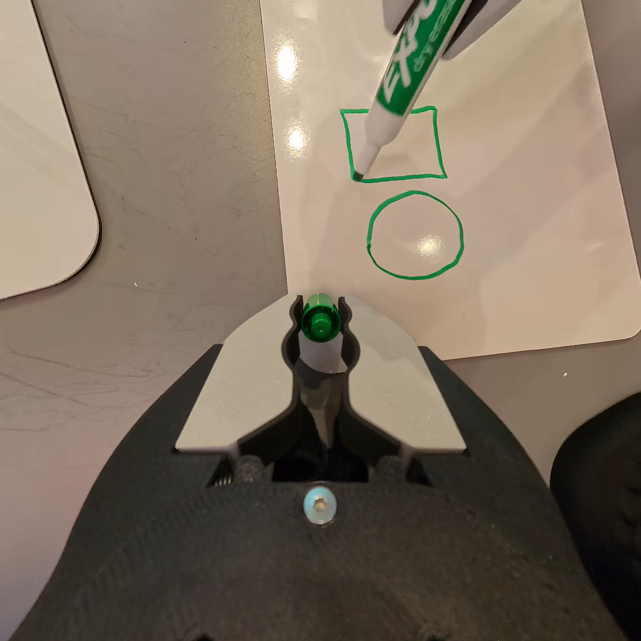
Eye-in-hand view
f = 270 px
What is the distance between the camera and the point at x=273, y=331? 10.0cm.
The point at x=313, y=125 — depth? 15.9cm.
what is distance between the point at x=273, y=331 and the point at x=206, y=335 5.9cm.
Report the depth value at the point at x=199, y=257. 14.4cm.
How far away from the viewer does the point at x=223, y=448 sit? 6.2cm.
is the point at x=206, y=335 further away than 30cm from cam No.
